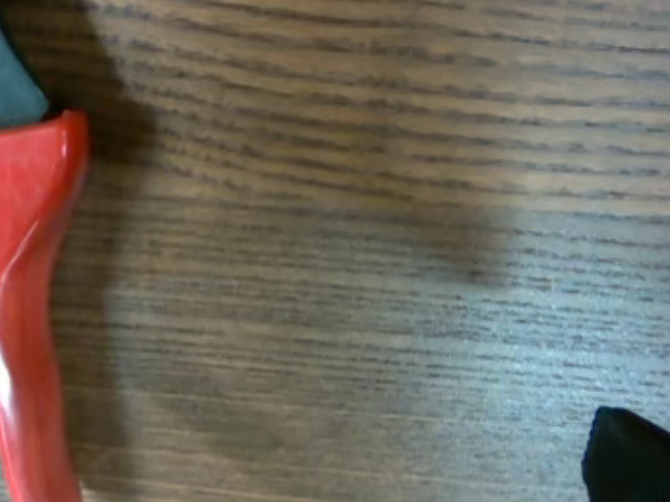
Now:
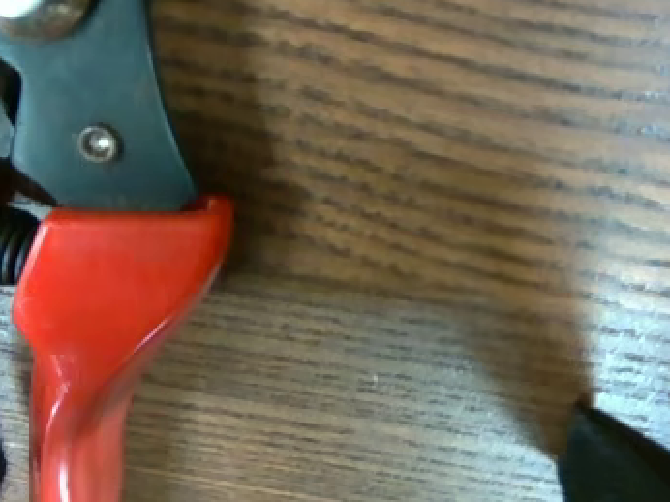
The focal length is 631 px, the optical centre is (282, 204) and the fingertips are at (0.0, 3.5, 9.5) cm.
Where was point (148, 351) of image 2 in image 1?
[39, 238]
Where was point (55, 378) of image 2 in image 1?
out of view
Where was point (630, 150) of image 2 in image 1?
[394, 67]
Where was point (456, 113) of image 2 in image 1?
[251, 49]
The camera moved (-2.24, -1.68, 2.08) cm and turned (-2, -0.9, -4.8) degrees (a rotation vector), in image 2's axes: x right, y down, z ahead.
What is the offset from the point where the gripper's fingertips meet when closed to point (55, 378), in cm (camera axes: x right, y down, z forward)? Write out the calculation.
Match in image 1: out of view, so can't triangulate
Estimated depth ≈ 7.7 cm
Right of the camera = (x - centre x) × depth / focal length = (55 - 282) × 7.7 / 631 = -2.8 cm
Down from the camera = (y - centre y) × depth / focal length = (378 - 204) × 7.7 / 631 = 2.1 cm
Offset = (right, down, depth) - fingertips = (-2.8, 2.1, 7.7) - (0.0, 3.5, 9.5) = (-2.8, -1.4, -1.8) cm
Is that point where the fingertips would close? no
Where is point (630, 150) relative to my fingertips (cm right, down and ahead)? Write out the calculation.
Match in image 1: (394, 67)
Lens distortion: small
Without the rotation = (394, 67) rotated by (2, 0.9, 4.8) degrees = (417, 54)
Shift in x = 417 - 630 = -213 px
Pixels from centre = 417 - 282 = 135 px
Depth = (focal length × move right - pixels from centre × move ahead) / shift = (631 × (-2.24) - 135 × 2.08) / (-213) = (-1413.44 - 280.8) / (-213) = -1694.24 / (-213) = 8.0 cm
Right of the camera = (x - centre x) × depth / focal length = (630 - 282) × 8.0 / 631 = 4.4 cm
Down from the camera = (y - centre y) × depth / focal length = (150 - 204) × 8.0 / 631 = -0.7 cm
Offset = (right, down, depth) - fingertips = (4.4, -0.7, 8.0) - (0.0, 3.5, 9.5) = (4.4, -4.2, -1.5) cm
Is that point where the fingertips would close? no
